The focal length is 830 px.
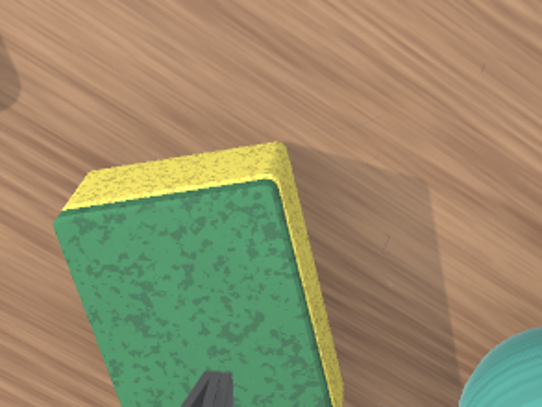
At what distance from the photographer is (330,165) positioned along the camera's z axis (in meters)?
0.250

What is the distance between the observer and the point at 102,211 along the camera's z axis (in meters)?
0.231

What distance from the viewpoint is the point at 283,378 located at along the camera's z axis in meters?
0.251

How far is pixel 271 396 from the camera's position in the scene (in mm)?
255

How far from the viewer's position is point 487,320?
0.889 feet

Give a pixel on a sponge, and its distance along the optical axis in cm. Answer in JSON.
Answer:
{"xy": [208, 296], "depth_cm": 24.0}

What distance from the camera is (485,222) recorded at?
25.4 cm
